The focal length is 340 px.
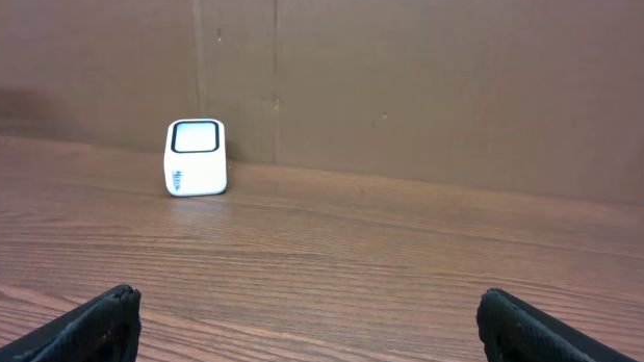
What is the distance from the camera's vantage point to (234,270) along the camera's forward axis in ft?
1.225

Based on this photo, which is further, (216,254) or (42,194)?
(42,194)

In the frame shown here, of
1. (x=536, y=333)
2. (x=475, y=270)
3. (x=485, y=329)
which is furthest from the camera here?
(x=475, y=270)

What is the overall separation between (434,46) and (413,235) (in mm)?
298

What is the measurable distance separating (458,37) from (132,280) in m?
0.547

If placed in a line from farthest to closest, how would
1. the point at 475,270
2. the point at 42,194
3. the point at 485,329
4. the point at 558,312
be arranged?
1. the point at 42,194
2. the point at 475,270
3. the point at 558,312
4. the point at 485,329

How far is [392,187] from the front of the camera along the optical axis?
1.938ft

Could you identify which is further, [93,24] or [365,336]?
[93,24]

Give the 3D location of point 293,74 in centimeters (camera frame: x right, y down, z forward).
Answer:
(-4.8, -18.3, 57.8)

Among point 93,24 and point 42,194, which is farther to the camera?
point 93,24

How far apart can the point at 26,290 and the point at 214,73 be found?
41.8cm

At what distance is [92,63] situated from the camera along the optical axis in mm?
632

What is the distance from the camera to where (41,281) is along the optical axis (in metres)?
0.339

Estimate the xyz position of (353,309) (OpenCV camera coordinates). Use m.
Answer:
(0.031, 0.127, 0.334)

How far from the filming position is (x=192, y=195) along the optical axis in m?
0.515

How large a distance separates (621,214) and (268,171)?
593mm

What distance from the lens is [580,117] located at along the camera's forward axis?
538mm

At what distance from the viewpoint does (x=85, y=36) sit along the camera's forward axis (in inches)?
24.06

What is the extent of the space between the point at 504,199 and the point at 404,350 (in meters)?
0.386

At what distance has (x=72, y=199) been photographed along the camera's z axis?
1.606 ft

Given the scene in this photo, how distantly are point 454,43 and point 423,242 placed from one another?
1.025 ft

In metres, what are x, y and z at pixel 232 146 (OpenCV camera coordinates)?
(-0.174, -0.068, 0.653)

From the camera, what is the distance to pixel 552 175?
0.584 metres
